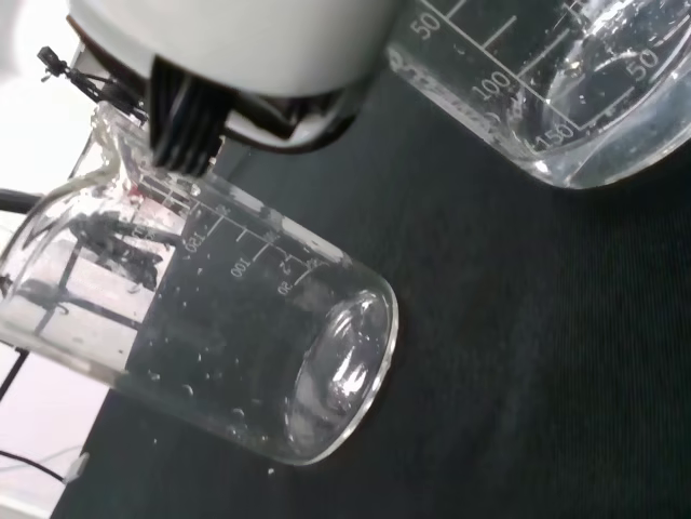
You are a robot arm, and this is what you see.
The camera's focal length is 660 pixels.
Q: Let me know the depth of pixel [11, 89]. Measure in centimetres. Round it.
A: 448 cm.
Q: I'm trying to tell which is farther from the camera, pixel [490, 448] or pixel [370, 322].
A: Pixel [370, 322] is farther.
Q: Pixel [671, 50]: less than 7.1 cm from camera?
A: no
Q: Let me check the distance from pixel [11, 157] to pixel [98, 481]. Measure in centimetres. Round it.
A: I get 444 cm.
